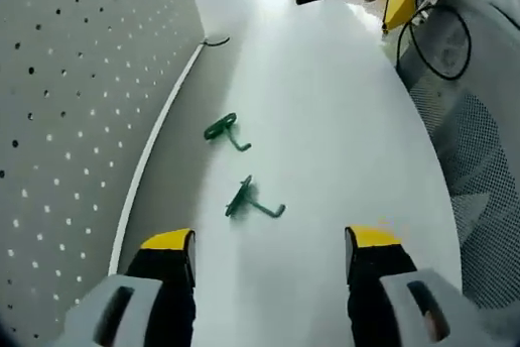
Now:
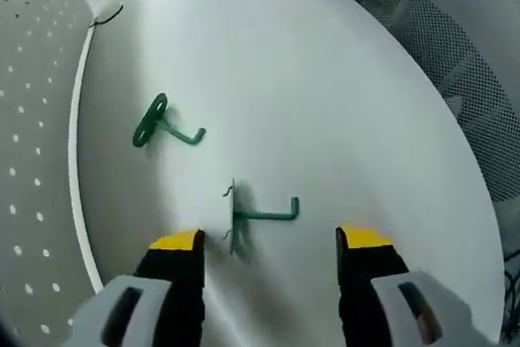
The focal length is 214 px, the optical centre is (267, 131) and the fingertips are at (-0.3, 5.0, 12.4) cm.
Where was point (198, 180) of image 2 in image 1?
[232, 171]
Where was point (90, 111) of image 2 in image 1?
[181, 106]
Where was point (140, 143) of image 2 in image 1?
[208, 137]
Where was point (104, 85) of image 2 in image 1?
[197, 91]
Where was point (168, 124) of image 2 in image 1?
[230, 133]
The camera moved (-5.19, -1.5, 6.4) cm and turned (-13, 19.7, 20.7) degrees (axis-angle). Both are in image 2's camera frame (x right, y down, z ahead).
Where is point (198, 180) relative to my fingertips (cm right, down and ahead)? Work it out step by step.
In image 1: (232, 171)
Lens distortion: too large to triangulate
Depth by eye: about 13.5 cm
Right of the camera: about -4.7 cm
Down from the camera: about 3.3 cm
Offset = (right, down, depth) - fingertips = (-4.7, 3.3, 13.5) - (-0.3, 5.0, 12.4) = (-4.4, -1.7, 1.1) cm
Between the fingers? maybe
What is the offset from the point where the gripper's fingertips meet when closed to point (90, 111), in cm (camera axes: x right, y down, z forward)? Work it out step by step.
In image 1: (181, 106)
Lens distortion: too large to triangulate
Depth by eye: about 15.9 cm
Right of the camera: about -17.9 cm
Down from the camera: about -2.0 cm
Offset = (right, down, depth) - fingertips = (-17.9, -2.0, 15.9) - (-0.3, 5.0, 12.4) = (-17.6, -7.0, 3.5) cm
Between the fingers? no
